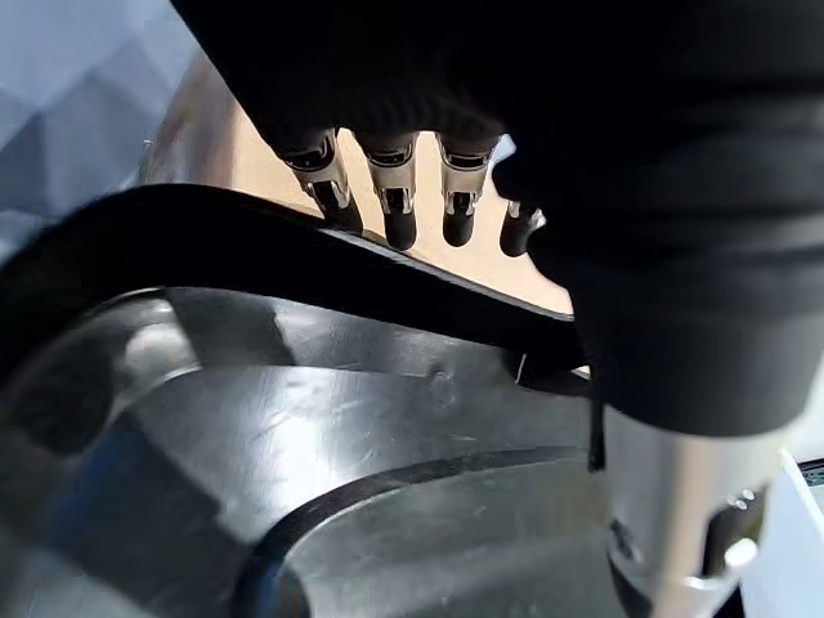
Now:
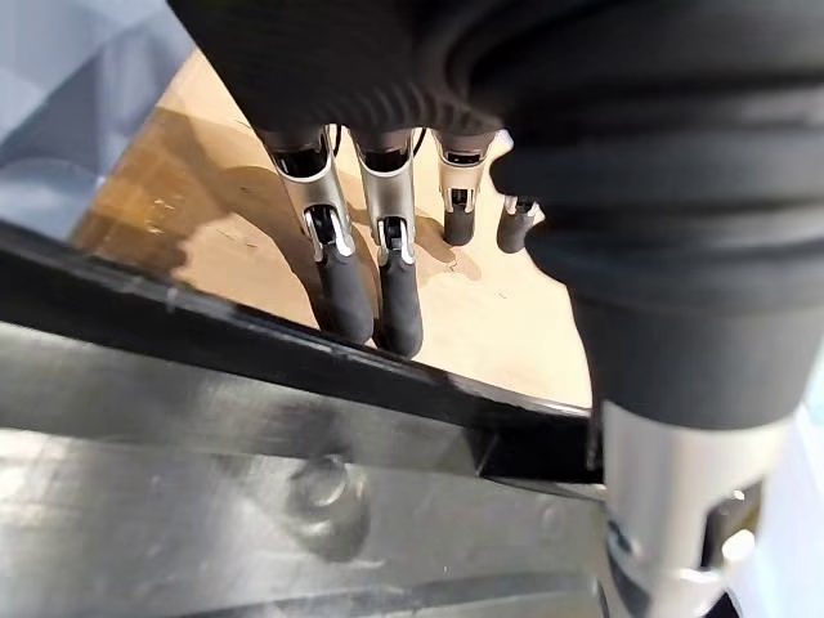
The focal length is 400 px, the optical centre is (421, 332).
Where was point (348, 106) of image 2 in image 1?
on the gripper
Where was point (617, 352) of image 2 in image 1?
on the gripper
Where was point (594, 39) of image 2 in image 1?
on the gripper
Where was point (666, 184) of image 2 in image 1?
on the gripper
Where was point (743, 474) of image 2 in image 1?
on the gripper
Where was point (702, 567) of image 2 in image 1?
on the gripper
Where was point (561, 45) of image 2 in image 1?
on the gripper
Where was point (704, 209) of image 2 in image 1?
on the gripper
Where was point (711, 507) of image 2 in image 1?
on the gripper
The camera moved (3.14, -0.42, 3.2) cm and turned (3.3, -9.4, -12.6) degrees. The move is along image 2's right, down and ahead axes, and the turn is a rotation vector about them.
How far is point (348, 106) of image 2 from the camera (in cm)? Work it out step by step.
In image 1: it moves with the camera, so can't triangulate
Depth ≈ 8.5 cm
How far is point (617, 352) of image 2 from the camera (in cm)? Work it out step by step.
In image 1: it moves with the camera, so can't triangulate
Depth ≈ 6.2 cm
